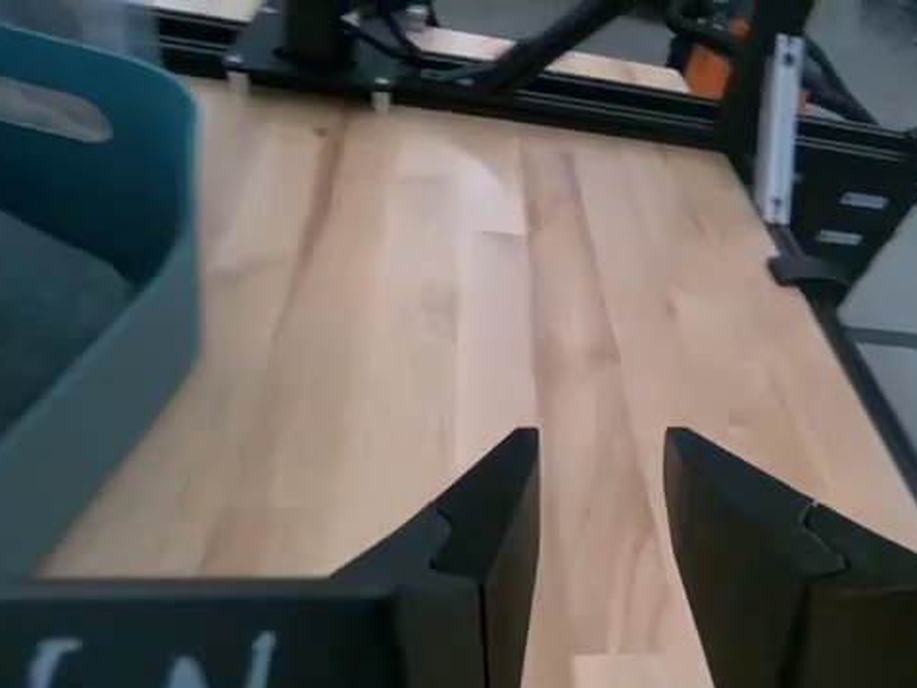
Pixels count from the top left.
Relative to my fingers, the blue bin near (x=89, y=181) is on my left.
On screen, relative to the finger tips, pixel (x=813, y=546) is lower.
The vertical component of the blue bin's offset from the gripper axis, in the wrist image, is 3.3 cm up.
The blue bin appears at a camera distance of 27.4 cm.
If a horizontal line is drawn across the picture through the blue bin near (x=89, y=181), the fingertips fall below it.
